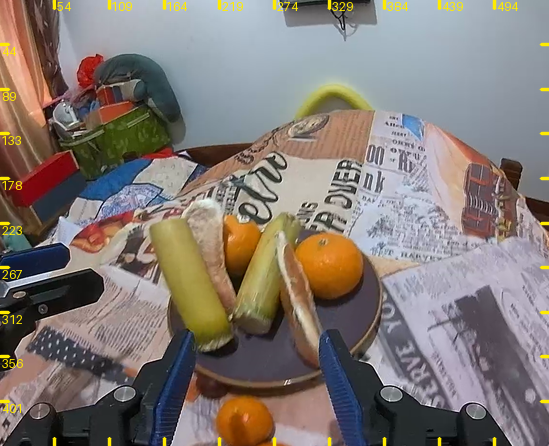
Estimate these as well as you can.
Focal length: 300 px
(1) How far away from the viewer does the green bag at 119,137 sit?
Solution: 1.373 m
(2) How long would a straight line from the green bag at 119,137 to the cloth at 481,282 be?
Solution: 1.597 m
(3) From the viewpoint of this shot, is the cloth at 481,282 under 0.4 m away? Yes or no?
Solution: yes
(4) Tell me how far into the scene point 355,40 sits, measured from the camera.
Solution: 1.145 m
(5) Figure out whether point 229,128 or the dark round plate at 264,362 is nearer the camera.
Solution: the dark round plate at 264,362
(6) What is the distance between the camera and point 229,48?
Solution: 1.337 m
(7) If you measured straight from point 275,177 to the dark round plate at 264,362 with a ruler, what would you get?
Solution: 0.328 m
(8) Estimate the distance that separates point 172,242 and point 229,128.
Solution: 1.505 m
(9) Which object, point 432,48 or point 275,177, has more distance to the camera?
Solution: point 432,48
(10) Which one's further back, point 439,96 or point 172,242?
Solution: point 439,96
